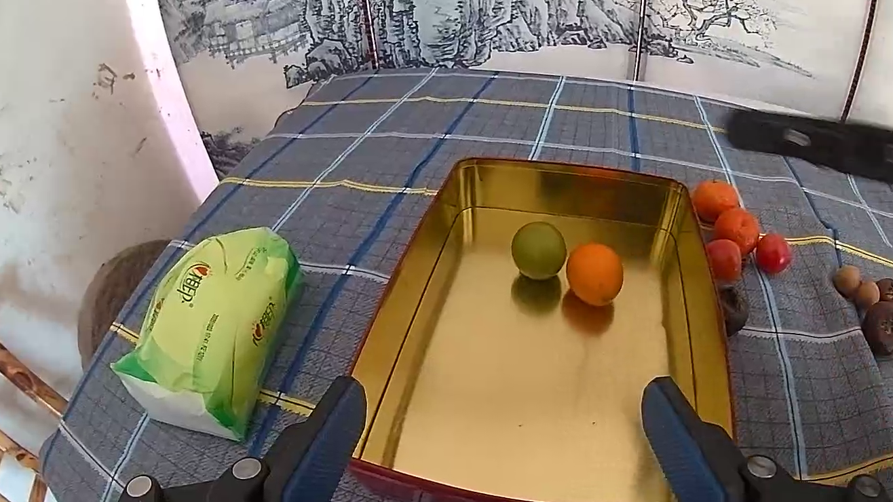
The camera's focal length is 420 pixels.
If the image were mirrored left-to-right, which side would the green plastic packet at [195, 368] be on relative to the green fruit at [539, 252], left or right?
Right
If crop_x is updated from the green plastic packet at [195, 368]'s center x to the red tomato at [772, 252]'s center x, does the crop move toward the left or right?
Right
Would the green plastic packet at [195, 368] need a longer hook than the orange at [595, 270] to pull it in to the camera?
No
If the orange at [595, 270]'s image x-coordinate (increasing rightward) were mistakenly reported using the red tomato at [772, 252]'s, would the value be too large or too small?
Too large
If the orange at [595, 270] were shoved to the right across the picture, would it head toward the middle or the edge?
The edge
